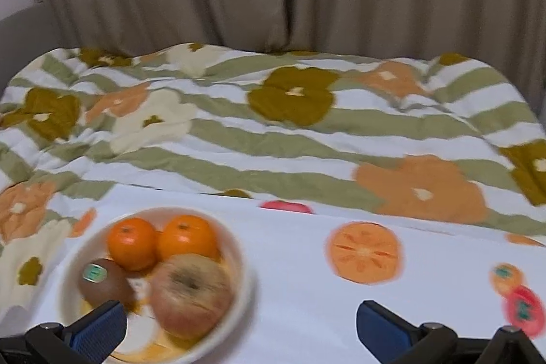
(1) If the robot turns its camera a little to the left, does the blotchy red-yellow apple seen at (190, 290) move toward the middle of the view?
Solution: yes
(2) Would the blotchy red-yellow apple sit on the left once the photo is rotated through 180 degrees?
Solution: no
